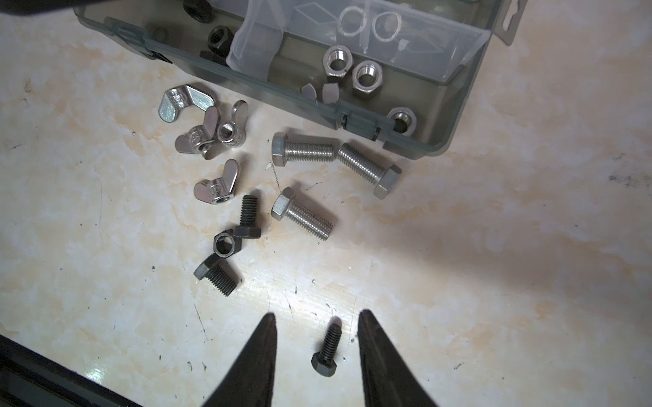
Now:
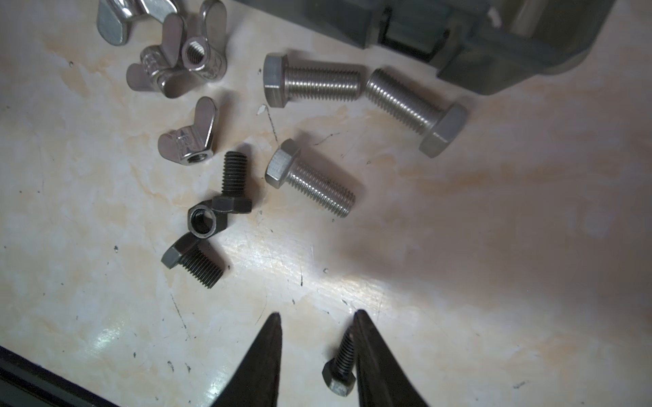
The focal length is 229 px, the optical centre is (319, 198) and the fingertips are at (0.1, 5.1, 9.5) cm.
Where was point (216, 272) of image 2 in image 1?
[232, 284]
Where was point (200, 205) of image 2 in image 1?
[223, 232]
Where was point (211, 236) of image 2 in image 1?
[230, 256]
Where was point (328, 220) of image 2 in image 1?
[315, 243]
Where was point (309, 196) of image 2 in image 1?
[301, 226]
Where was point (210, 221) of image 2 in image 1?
[229, 245]
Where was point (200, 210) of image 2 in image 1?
[223, 236]
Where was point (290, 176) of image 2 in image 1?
[288, 212]
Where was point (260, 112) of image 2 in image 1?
[268, 167]
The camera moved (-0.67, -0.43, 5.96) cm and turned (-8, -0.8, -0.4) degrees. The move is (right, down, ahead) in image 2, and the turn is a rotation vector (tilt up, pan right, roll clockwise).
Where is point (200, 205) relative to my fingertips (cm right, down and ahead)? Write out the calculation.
Match in image 1: (223, 232)
Lens distortion: small
Corrected for the turn = (223, 232) rotated by (8, 0.8, 0.4) degrees = (228, 199)
Disparity in x = 228 - 200 = 28 px
Pixels from centre = 228 - 319 = -91 px
Depth = (focal length * move right - pixels from centre * move ahead) / disparity = (229 * (-0.67) - (-91) * 5.96) / 28 = (-153.43 - (-542.36)) / 28 = 388.93 / 28 = 13.9 cm
Right of the camera = (x - centre x) * depth / focal length = (200 - 319) * 13.9 / 229 = -7.2 cm
Down from the camera = (y - centre y) * depth / focal length = (205 - 198) * 13.9 / 229 = 0.4 cm
From the fingertips = (right, down, depth) - fingertips = (-7.2, 0.4, 13.9) - (0.1, 5.1, 9.5) = (-7.3, -4.7, 4.4) cm
If I closed now, would that point be between the fingertips? no
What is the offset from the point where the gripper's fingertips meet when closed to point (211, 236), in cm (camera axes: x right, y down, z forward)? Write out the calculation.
Match in image 1: (230, 256)
Lens distortion: small
Corrected for the turn = (230, 256) rotated by (8, 0.8, 0.4) degrees = (236, 222)
Disparity in x = 236 - 211 = 25 px
Pixels from centre = 236 - 319 = -83 px
Depth = (focal length * move right - pixels from centre * move ahead) / disparity = (229 * (-0.67) - (-83) * 5.96) / 25 = (-153.43 - (-494.68)) / 25 = 341.25 / 25 = 13.7 cm
Right of the camera ~ -6.5 cm
Down from the camera ~ 2.1 cm
From the fingertips = (right, down, depth) - fingertips = (-6.5, 2.1, 13.7) - (0.1, 5.1, 9.5) = (-6.6, -3.0, 4.2) cm
If I closed now, would that point be between the fingertips? no
